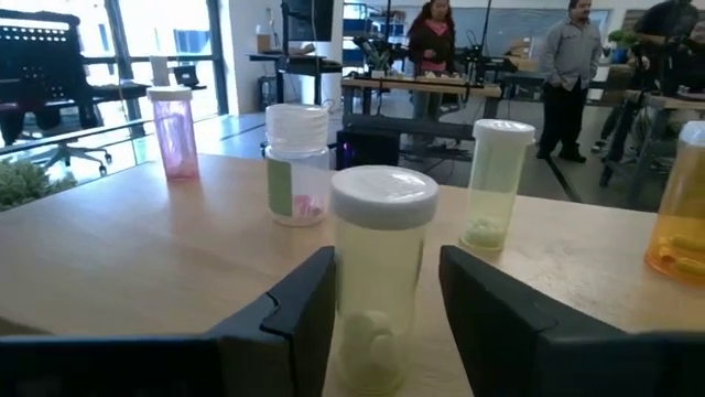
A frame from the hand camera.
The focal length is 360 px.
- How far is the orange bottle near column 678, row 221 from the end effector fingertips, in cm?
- 14.5 cm
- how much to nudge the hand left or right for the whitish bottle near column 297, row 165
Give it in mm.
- left by 43 mm
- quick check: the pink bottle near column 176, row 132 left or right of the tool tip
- left
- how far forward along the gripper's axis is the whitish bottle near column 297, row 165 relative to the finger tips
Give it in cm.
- 8.1 cm
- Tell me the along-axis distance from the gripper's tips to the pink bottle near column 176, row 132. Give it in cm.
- 14.8 cm
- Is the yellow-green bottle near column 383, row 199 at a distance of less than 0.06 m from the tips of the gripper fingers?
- yes
